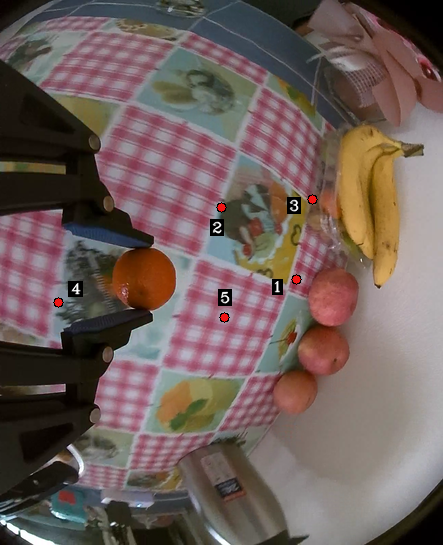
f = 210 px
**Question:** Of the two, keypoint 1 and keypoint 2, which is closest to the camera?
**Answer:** Keypoint 2

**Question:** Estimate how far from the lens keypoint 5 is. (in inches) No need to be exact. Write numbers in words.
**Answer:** Nine inches

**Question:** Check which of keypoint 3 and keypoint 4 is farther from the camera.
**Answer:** Keypoint 3

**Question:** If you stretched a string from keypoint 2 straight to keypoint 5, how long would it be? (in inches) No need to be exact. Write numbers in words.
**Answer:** Five inches

